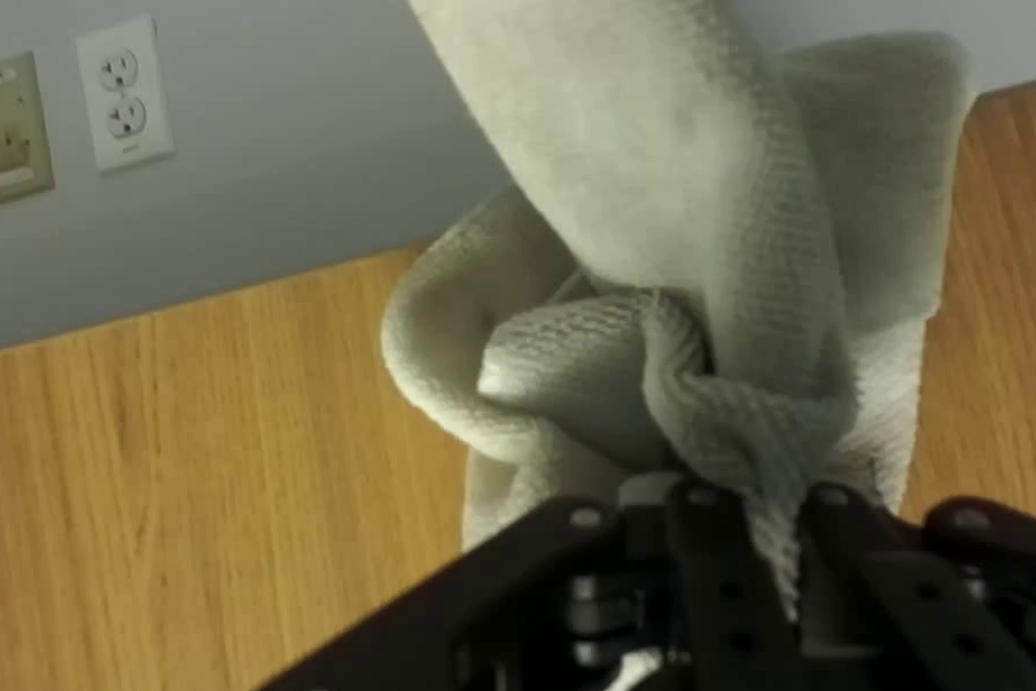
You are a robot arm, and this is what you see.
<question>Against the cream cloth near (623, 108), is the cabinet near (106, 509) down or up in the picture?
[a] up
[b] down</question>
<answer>b</answer>
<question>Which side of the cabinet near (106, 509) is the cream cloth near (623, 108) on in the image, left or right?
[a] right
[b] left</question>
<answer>a</answer>
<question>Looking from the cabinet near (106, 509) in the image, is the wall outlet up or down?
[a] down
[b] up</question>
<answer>b</answer>
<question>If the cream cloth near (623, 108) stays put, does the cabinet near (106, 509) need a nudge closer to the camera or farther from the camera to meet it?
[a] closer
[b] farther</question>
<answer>a</answer>
